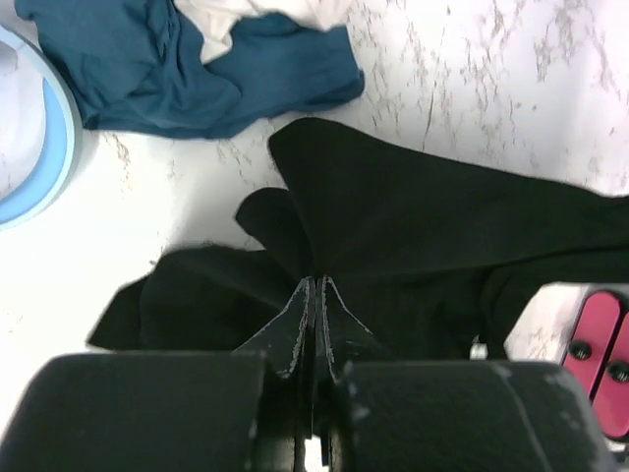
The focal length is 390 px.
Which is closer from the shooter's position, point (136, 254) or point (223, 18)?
point (223, 18)

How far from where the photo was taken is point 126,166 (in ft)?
1.277

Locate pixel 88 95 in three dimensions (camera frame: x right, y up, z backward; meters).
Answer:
(-0.209, 0.128, -0.343)

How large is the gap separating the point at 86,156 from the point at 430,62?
1.285 feet

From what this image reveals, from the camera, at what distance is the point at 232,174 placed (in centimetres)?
41.8

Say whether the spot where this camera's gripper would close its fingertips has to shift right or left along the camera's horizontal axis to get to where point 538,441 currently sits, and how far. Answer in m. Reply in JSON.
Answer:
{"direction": "right", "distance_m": 0.019}

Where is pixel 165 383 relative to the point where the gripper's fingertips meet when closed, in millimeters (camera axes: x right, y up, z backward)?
(-11, 6, 117)

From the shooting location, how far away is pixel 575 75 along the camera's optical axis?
0.509m

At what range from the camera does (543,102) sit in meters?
0.504

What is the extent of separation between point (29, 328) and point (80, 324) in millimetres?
47

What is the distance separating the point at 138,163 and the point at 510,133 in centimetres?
45.3

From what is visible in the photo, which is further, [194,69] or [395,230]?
[194,69]

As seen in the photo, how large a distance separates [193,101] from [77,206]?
16.4cm

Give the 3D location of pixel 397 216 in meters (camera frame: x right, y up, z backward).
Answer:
(0.063, 0.017, -0.315)

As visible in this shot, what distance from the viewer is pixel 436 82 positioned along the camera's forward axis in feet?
1.506

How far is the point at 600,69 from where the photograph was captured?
517mm

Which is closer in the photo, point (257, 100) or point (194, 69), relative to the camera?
point (194, 69)

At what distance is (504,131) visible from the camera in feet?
1.631

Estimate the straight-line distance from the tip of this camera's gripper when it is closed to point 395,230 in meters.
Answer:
0.177

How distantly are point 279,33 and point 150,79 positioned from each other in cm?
13.0

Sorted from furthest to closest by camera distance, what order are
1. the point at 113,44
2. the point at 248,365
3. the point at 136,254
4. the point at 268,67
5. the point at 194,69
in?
the point at 136,254, the point at 268,67, the point at 194,69, the point at 113,44, the point at 248,365

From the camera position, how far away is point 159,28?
323 mm

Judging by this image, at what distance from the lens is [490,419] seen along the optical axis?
0.031 meters

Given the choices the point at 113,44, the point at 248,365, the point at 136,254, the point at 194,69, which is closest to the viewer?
the point at 248,365

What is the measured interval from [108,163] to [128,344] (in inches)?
7.43

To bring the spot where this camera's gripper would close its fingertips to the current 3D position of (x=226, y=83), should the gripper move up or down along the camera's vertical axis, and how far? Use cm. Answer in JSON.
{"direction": "up", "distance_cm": 16.3}

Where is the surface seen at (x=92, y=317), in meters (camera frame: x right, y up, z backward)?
(-0.244, -0.086, -0.409)
